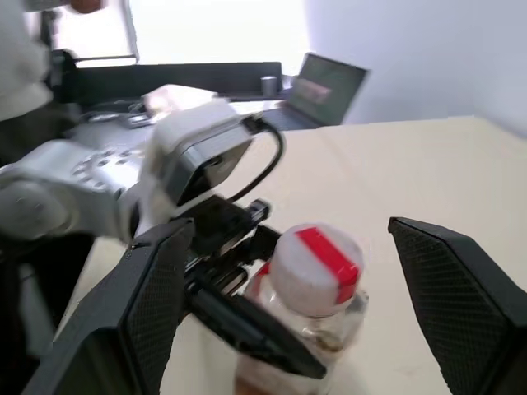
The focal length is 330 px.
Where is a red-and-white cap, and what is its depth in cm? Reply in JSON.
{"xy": [317, 263], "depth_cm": 12.8}
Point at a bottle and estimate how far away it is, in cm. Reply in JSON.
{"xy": [306, 285], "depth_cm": 12.4}
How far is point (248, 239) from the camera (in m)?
0.203
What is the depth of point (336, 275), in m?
0.125
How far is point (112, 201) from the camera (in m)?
0.217
